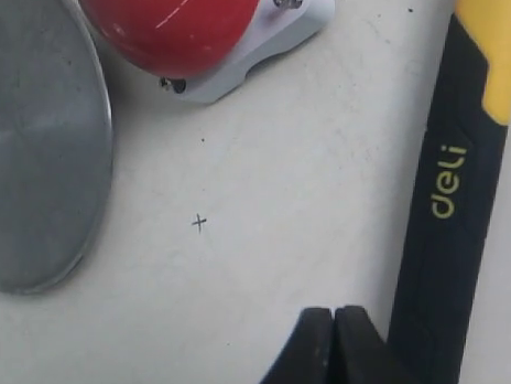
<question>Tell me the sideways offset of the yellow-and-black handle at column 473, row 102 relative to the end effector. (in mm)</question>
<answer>50 mm right</answer>
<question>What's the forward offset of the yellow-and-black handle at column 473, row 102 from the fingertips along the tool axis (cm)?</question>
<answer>8.9 cm</answer>
